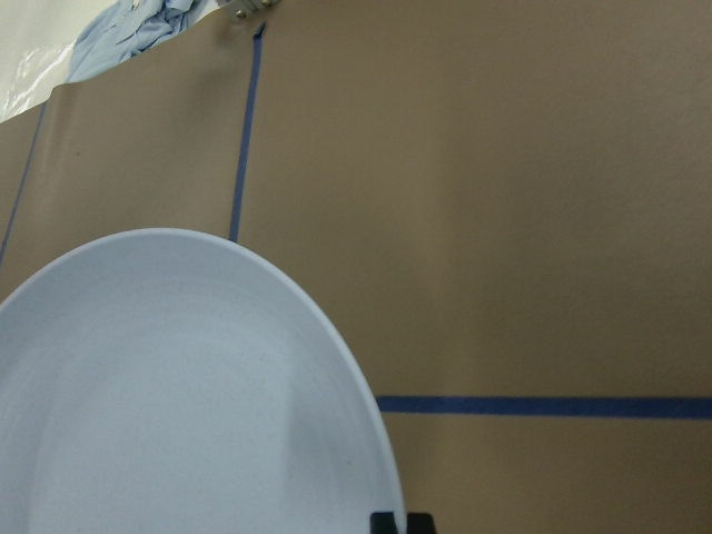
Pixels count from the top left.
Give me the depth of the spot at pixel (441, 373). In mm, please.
310 mm.

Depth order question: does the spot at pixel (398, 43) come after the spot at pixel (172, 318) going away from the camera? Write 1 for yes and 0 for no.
1

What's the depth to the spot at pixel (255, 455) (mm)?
184 mm.

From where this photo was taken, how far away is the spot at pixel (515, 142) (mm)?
330 mm.

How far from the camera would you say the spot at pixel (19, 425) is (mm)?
210 mm.

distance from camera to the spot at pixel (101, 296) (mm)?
204 mm.

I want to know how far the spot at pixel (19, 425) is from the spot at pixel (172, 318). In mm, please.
81 mm.

